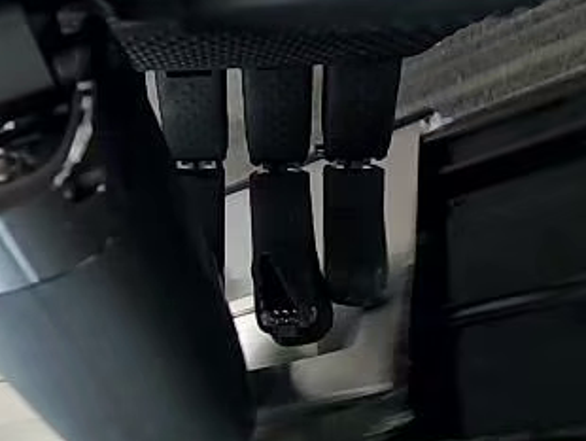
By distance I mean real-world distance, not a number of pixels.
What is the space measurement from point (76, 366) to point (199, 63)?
5.5cm

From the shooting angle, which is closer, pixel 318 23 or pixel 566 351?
pixel 318 23

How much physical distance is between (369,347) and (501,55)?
633 mm

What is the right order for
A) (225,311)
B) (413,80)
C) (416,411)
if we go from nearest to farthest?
1. (225,311)
2. (416,411)
3. (413,80)

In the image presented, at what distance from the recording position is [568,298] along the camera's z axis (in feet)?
0.541

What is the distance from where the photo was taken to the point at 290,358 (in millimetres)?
122

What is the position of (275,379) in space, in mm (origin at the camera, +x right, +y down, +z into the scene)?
(-4, 31, 112)

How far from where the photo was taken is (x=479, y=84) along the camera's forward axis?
695 millimetres

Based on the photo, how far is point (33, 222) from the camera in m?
0.052

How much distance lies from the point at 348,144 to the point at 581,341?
74 mm

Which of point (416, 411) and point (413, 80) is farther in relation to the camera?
point (413, 80)

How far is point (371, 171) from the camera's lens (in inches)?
5.36

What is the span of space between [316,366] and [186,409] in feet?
0.168

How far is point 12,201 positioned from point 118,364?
0.072 ft

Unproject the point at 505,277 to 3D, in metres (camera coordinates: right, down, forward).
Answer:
(0.062, 0.017, 0.177)

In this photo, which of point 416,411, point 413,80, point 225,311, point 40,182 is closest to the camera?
point 40,182

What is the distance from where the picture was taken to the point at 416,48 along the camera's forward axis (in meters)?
0.097

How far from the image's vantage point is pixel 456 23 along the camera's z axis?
2.87 inches

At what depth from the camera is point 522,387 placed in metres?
0.124

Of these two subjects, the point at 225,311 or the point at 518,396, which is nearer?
the point at 225,311

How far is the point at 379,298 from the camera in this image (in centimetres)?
13.4

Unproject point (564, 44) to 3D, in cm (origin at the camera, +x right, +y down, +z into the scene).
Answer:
(29.1, -19.1, 66.1)

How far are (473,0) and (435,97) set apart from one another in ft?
2.234
